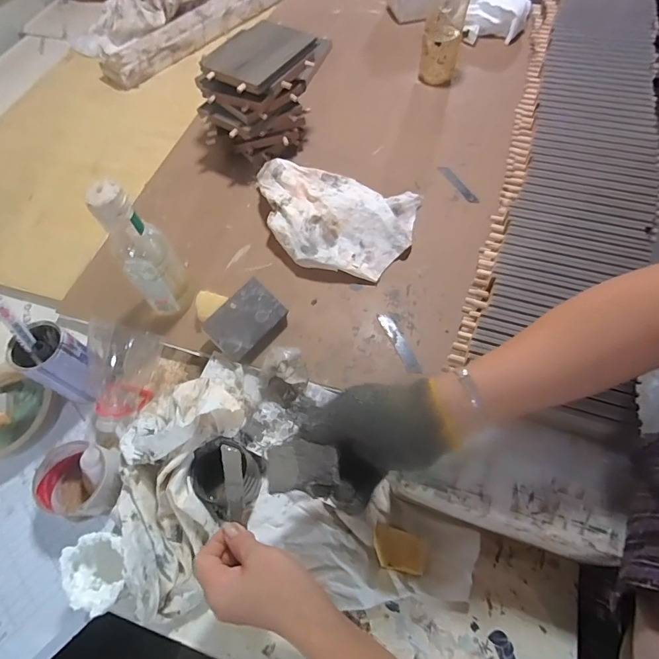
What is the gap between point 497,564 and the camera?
44.8cm

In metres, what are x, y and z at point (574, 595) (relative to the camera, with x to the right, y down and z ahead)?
(0.252, 0.273, 0.426)

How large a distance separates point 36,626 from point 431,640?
42.7 centimetres

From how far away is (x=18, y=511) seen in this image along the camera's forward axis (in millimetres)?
500

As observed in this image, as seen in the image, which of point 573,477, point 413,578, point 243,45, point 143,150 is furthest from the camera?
point 143,150

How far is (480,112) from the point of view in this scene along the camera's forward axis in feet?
2.685

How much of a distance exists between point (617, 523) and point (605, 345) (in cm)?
17.7

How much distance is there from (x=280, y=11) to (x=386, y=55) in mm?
329

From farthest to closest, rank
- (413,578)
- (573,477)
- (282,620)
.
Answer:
(413,578) → (573,477) → (282,620)

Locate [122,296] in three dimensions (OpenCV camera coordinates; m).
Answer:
(-0.324, -0.051, 0.649)

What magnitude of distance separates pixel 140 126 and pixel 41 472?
0.720 metres

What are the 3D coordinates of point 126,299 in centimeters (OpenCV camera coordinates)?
(-31.9, -4.7, 65.1)

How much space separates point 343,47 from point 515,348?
959 mm

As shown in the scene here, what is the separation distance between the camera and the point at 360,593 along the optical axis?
427 millimetres

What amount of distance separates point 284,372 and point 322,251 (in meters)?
0.191

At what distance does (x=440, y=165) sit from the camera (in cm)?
73.8

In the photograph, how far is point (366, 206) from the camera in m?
0.623

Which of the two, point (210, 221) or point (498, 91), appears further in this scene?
point (498, 91)

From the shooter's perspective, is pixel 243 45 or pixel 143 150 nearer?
pixel 243 45

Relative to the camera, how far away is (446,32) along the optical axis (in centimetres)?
79.6

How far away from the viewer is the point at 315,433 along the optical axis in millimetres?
372

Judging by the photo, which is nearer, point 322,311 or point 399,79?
point 322,311

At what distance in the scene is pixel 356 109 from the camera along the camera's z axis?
843mm
